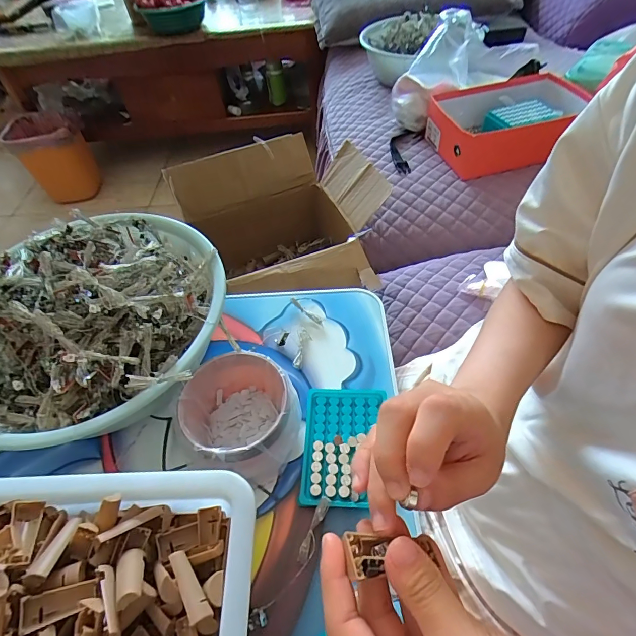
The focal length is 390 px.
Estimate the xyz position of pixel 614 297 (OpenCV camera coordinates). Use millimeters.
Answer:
(182, -13, 241)

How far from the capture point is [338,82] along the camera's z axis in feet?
3.73

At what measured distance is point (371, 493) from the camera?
201 millimetres

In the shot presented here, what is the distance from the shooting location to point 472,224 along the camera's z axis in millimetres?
758

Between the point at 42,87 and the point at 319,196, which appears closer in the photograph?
the point at 319,196

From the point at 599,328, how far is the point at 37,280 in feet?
1.73

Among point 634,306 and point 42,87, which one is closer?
point 634,306

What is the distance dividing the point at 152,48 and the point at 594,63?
1282 millimetres

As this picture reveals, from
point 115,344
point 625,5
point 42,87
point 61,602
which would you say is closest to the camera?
point 61,602

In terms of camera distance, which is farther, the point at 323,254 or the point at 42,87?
the point at 42,87

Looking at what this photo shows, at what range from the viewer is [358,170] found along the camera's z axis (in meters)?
0.67

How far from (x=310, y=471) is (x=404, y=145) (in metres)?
0.74

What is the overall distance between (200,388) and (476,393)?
1.001 ft

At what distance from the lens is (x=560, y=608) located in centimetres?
33.2

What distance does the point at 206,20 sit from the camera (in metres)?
1.27

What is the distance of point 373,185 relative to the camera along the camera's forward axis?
64.1 centimetres

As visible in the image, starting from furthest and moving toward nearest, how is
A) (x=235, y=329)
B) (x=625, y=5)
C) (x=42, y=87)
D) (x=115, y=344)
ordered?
1. (x=42, y=87)
2. (x=625, y=5)
3. (x=235, y=329)
4. (x=115, y=344)

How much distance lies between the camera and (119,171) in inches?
61.85

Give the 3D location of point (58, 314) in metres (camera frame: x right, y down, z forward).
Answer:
(-0.283, -0.004, 0.428)

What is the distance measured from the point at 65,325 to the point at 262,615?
35.2cm

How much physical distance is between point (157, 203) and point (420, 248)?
124.5 cm

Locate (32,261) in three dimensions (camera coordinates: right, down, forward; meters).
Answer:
(-0.333, -0.066, 0.457)

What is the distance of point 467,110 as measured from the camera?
841 millimetres
